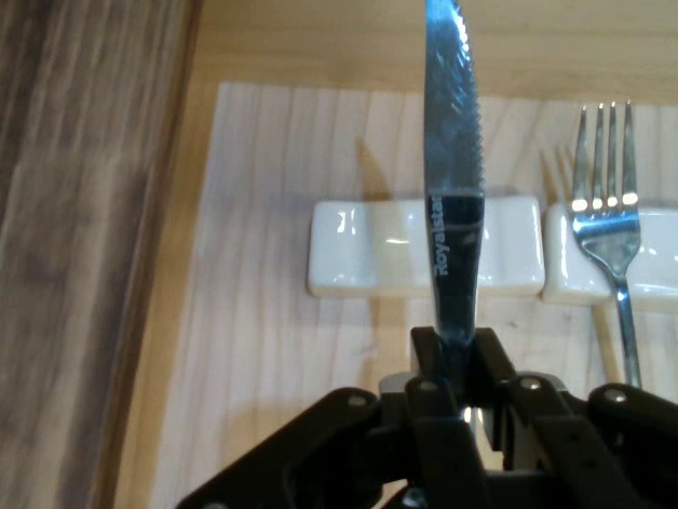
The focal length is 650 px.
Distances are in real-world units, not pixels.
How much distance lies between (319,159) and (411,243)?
0.071 metres

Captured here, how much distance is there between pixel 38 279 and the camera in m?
0.217

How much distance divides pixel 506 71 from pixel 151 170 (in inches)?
7.01

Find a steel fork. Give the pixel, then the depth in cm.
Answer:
(606, 199), 28.9 cm

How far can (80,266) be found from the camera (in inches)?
8.52

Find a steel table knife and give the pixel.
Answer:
(453, 156)

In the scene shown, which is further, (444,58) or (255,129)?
(255,129)

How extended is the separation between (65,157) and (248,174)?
119 mm

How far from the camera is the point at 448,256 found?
0.164m

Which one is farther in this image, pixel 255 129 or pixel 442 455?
pixel 255 129

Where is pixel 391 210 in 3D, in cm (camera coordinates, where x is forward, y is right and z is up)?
(30.3, 2.4, 2.1)

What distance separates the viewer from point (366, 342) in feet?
1.013

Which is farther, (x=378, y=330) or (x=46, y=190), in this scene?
(x=378, y=330)

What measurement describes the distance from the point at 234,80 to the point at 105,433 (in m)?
0.203

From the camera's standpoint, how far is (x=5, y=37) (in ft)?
0.781

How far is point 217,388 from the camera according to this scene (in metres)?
0.311

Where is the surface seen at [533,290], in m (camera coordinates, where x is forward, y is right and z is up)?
(0.295, 0.088, -0.016)

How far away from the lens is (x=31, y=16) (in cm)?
23.9

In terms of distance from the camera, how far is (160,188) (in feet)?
0.742
